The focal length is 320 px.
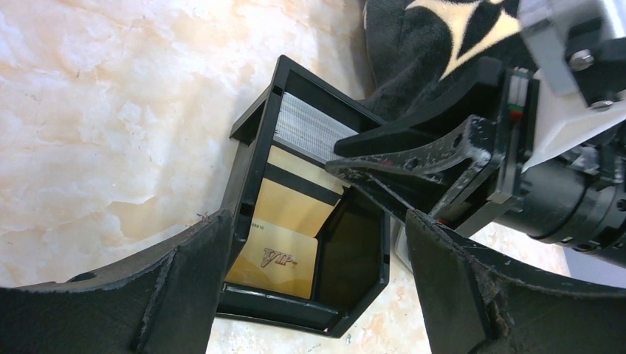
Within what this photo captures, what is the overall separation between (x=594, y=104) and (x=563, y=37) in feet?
0.10

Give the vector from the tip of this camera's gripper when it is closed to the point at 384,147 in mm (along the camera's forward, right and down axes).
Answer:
(72, 46, -39)

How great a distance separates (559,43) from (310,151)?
0.566 feet

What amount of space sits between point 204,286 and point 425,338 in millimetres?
307

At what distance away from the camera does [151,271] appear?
0.257 feet

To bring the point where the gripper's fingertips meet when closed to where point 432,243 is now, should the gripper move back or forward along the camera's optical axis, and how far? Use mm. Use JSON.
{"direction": "back", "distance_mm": 36}

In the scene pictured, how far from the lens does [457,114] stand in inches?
7.08

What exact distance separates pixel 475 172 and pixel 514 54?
0.821 feet

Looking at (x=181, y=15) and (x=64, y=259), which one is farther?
(x=181, y=15)

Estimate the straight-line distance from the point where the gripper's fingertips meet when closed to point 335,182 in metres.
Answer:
0.12

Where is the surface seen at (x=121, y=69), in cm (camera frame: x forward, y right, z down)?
(23.9, -14.9, -8.1)

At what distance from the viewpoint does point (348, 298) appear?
0.24 m

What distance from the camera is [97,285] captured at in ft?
0.21

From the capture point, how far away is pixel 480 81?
159mm

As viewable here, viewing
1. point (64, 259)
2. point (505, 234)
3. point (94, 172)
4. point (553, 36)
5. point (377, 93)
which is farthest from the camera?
point (505, 234)

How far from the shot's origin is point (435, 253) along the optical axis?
111mm

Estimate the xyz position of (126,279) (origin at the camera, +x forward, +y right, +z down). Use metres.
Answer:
(0.070, -0.043, 0.023)

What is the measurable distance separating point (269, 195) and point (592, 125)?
0.665ft

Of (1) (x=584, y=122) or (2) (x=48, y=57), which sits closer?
(1) (x=584, y=122)

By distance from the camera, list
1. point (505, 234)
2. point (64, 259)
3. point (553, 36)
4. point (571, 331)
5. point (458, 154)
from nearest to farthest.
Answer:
point (571, 331) < point (553, 36) < point (458, 154) < point (64, 259) < point (505, 234)

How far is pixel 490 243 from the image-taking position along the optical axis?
485 mm

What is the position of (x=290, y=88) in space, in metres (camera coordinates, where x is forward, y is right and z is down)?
(0.250, -0.022, -0.069)

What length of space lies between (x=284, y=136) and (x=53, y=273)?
0.16 m

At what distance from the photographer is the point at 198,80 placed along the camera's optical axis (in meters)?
0.27

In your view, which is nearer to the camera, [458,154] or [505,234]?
[458,154]

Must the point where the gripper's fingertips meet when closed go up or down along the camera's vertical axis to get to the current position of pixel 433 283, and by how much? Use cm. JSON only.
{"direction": "down", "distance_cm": 1.9}

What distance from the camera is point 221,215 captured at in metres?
0.14
